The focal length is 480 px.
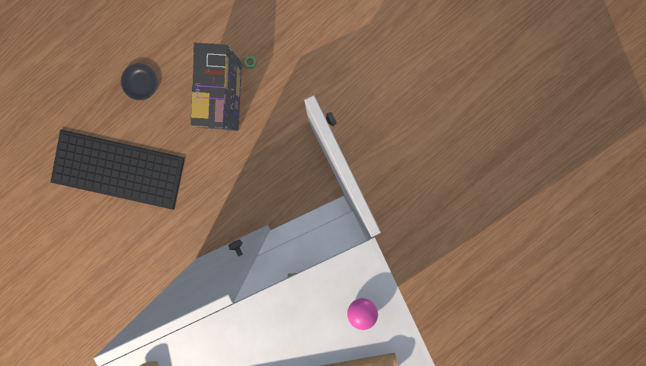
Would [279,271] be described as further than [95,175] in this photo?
No

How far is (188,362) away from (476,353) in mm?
842

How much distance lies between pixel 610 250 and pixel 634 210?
0.383 ft

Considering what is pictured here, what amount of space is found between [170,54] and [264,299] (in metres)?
0.750

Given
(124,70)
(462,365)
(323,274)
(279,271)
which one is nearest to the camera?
(323,274)

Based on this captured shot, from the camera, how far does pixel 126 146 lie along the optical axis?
1149 millimetres

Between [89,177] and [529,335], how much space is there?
1165mm

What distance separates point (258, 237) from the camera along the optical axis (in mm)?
1035

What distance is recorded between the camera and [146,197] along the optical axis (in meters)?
1.157

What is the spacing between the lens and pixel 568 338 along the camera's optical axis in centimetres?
122.5

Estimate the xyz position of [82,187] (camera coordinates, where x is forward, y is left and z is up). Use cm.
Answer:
(115.5, 58.1, -1.0)

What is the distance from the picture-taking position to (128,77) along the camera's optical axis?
3.746 feet

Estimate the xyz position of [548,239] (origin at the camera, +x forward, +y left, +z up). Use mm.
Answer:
(1203, -568, -143)

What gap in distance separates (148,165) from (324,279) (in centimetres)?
69.0

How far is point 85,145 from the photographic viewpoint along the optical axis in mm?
1144

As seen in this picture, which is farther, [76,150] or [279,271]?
[76,150]

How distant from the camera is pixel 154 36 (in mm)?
1144

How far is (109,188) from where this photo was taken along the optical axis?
1.153 m

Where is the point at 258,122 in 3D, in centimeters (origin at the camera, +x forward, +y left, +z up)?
(116.5, 15.7, 14.8)

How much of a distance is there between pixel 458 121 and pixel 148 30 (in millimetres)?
782

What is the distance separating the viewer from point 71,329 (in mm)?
1196

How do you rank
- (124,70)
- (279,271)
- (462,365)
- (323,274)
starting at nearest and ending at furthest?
(323,274) < (279,271) < (124,70) < (462,365)

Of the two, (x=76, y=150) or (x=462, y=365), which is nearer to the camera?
(x=76, y=150)
